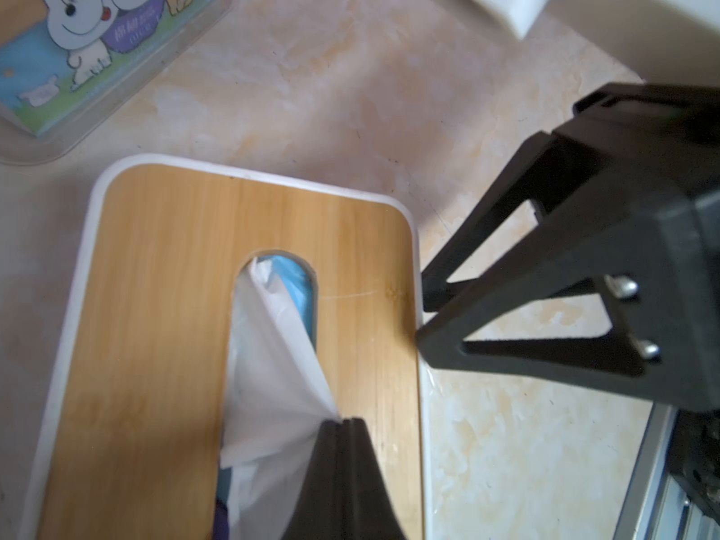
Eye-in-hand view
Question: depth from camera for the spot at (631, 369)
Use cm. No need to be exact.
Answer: 9 cm

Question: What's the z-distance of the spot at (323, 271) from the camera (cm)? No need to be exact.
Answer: 12 cm

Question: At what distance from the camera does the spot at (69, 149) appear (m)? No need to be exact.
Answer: 0.14 m

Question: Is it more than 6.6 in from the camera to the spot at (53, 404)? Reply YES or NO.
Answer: NO

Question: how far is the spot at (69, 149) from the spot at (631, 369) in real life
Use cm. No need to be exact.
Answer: 24 cm

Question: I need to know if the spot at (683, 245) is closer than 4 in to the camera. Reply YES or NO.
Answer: YES

